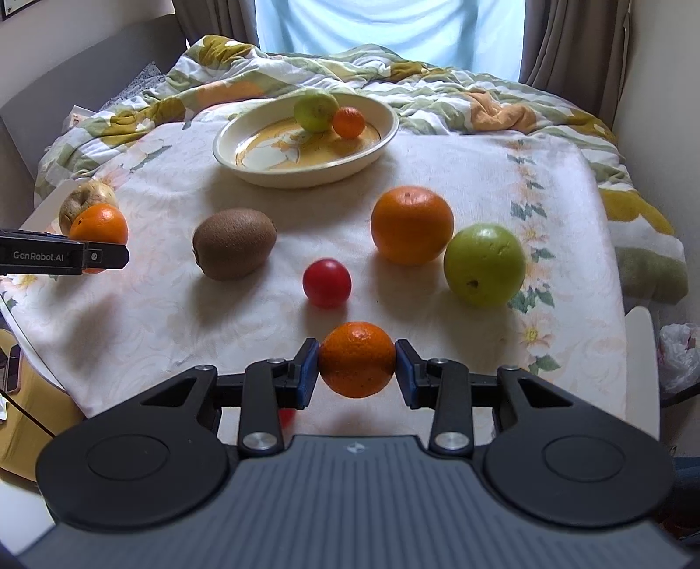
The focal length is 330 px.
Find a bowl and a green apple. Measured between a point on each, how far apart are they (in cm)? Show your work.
Bowl: pixel (263, 145), depth ~ 34.7 cm
Green apple: pixel (484, 258), depth ~ 18.0 cm
Offset across the image ~ 22.6 cm
Depth offset = 34.7 - 18.0 = 16.7 cm
Straight-line distance = sqrt(offset across the image**2 + depth offset**2) = sqrt(22.6**2 + 16.7**2) = 28.1 cm
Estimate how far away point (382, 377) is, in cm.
12.3
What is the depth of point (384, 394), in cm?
17.2
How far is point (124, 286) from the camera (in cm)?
23.1
